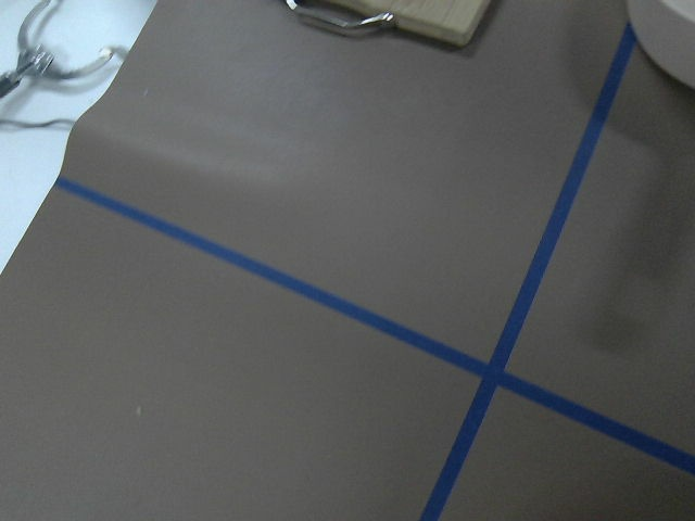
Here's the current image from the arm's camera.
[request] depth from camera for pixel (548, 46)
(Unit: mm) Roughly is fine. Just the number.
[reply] 375
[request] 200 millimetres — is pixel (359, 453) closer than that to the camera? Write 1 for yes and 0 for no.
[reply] 0
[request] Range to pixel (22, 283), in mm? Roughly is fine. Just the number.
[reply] 424
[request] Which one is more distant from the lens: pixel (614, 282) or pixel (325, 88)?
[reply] pixel (325, 88)
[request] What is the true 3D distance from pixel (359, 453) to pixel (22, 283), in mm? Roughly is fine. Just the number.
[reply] 316
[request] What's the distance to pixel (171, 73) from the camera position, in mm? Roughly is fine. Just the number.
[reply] 448
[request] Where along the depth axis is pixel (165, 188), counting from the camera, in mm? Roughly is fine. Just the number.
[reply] 415
